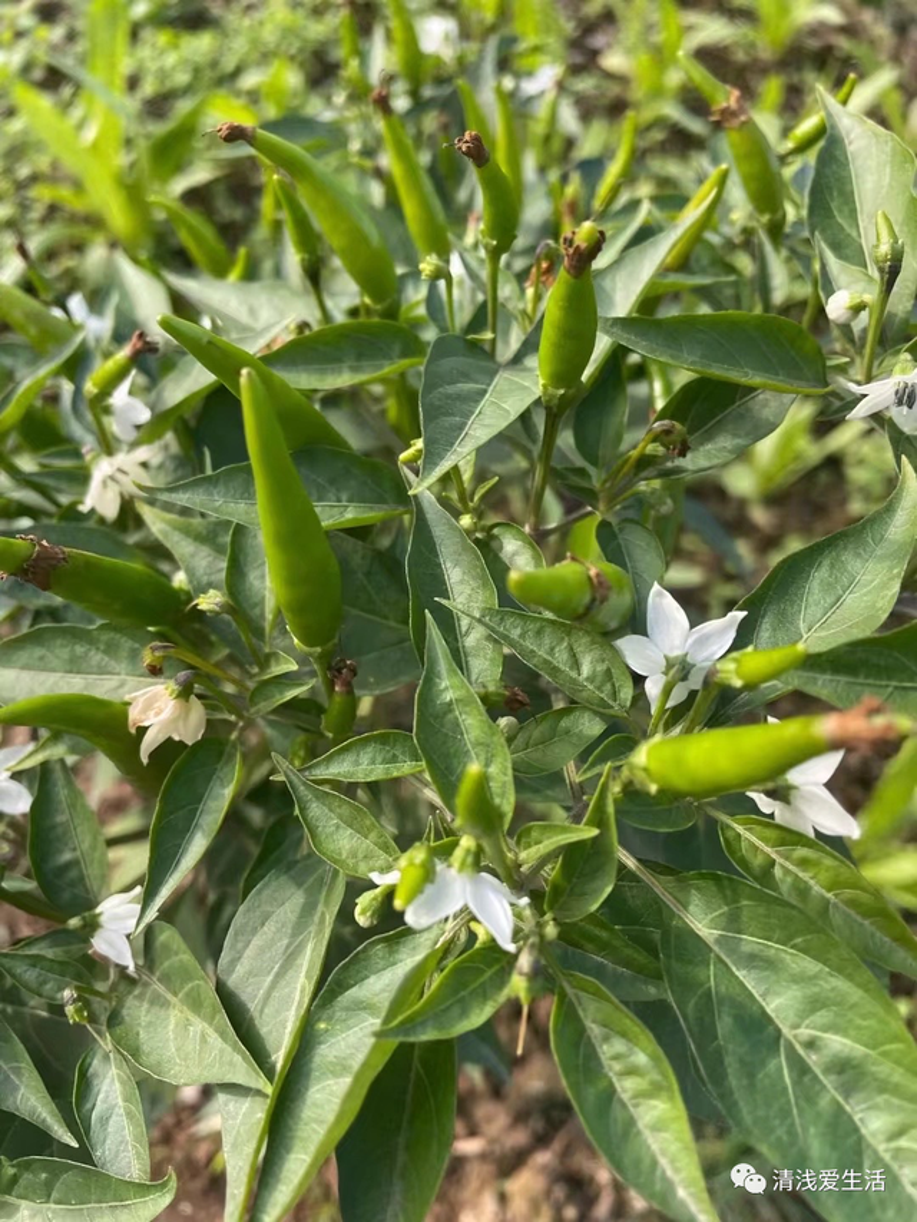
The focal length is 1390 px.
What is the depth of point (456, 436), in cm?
21.7
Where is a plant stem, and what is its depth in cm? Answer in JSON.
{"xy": [543, 467], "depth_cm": 24.0}
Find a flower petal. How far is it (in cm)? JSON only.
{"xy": [490, 907], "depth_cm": 18.9}
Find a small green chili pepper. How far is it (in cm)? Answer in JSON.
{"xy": [291, 527], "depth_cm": 20.7}
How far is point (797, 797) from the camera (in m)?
0.206
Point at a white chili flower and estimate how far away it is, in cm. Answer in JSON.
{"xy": [462, 897], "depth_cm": 19.0}
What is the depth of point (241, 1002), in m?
0.220
